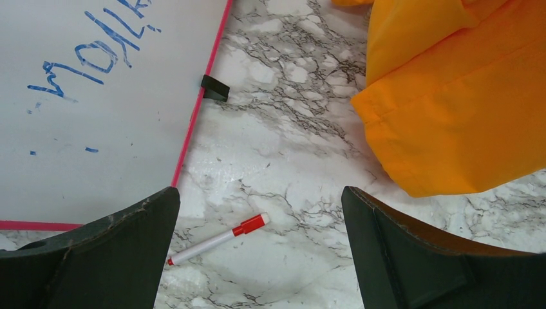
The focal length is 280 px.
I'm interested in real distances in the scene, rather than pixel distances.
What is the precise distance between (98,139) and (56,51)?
0.07m

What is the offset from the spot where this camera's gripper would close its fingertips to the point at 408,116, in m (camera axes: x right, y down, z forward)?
(0.118, -0.053, 0.082)

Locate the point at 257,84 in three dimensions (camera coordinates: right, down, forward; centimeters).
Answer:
(-2.1, -8.7, 33.0)

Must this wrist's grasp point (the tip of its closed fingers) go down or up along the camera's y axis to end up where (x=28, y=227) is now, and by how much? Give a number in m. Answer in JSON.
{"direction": "down", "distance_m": 0.029}

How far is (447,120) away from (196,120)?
24.4cm

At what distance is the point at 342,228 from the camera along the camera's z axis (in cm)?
31.2

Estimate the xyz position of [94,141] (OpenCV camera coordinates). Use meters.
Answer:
(-0.141, -0.012, 0.216)

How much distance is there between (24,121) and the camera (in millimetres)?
180

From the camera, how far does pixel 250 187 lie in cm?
30.8

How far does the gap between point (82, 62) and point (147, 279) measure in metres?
0.18

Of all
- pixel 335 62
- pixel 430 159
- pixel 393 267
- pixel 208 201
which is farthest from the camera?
pixel 335 62

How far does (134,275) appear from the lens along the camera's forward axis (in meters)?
0.10

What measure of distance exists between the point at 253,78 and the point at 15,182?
235 millimetres

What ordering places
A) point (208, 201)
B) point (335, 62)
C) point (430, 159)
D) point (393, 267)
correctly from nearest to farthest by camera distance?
point (393, 267)
point (430, 159)
point (208, 201)
point (335, 62)

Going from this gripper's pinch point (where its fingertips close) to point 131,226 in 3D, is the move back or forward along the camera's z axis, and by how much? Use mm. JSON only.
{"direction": "back", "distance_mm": 52}

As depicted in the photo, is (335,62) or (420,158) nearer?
(420,158)

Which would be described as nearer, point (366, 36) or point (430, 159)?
point (430, 159)

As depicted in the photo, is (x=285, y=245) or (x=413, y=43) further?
(x=285, y=245)

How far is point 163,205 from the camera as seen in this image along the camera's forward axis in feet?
0.41

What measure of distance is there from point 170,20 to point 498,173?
1.004ft

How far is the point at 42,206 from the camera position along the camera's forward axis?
7.62 inches

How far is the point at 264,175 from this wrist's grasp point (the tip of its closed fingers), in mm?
163

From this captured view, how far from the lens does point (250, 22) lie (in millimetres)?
343

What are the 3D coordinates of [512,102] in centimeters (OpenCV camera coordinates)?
(15.4, -3.6, 17.9)

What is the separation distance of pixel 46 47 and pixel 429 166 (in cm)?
30.7

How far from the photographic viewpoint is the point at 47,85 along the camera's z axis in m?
0.19

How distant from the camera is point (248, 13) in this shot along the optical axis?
13.57 inches
